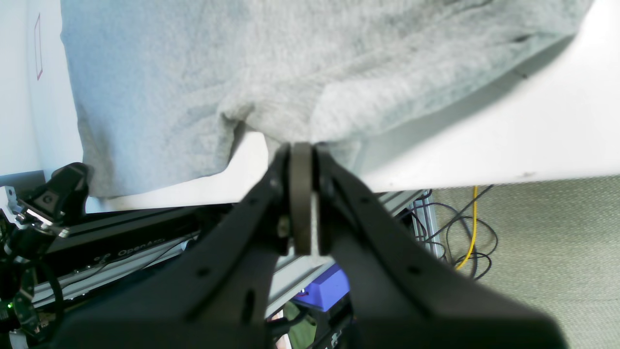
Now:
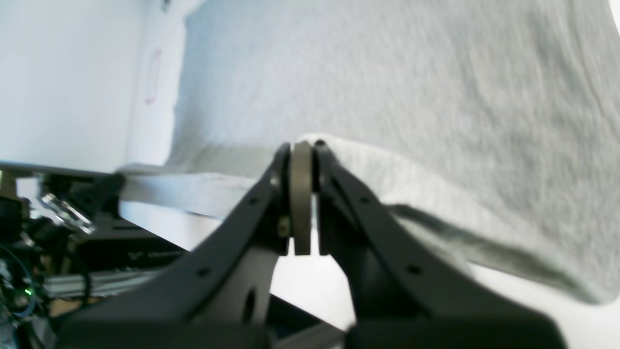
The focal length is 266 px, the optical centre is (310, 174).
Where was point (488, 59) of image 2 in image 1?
out of view
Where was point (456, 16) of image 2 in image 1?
out of view
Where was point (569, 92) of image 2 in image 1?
out of view
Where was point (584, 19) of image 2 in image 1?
out of view
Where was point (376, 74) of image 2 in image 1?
out of view
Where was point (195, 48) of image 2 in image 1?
out of view
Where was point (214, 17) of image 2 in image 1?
out of view
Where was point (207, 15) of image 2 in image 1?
out of view
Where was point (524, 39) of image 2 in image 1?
out of view
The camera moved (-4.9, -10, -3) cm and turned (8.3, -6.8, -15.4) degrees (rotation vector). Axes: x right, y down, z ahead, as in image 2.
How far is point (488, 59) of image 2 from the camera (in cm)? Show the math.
Match in image 1: out of view, so can't triangulate
Depth ≈ 18.6 cm
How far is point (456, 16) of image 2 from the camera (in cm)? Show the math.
Match in image 1: out of view, so can't triangulate
Depth ≈ 20.5 cm
